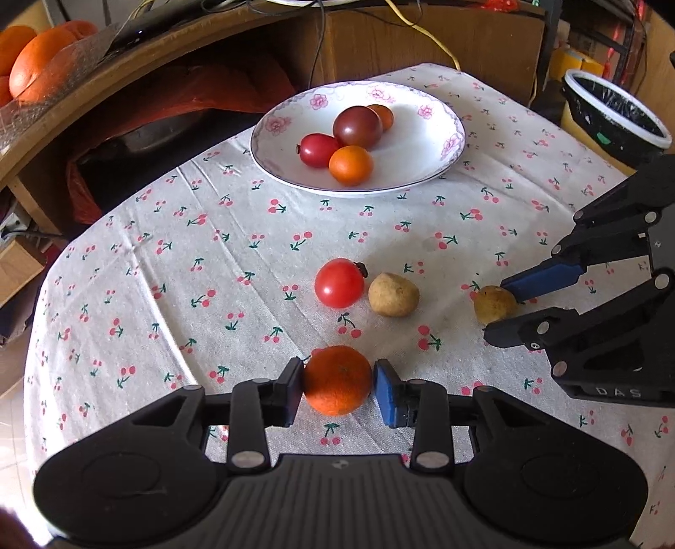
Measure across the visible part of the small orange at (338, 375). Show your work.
Physical size ≈ 3.5 cm
Edge pixels: (338, 345), (338, 416)
Size in the image = 416 − 345 = 71 px
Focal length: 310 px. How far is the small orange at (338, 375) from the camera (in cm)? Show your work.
Distance from the camera = focal length × physical size / size in the image = 310 × 3.5 / 71 = 15.3 cm
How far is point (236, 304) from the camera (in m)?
0.197
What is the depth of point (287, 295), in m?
0.199
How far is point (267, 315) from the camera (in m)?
0.192
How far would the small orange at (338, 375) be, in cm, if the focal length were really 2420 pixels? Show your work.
Distance from the camera = focal length × physical size / size in the image = 2420 × 3.5 / 71 = 119.3 cm
